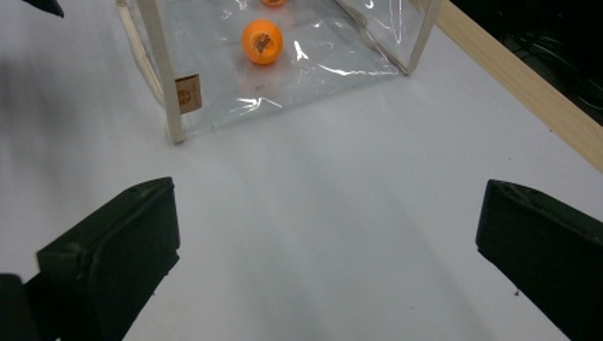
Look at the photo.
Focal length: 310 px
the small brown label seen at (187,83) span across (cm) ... 1.6
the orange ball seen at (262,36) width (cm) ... 3.8
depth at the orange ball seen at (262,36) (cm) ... 28.7
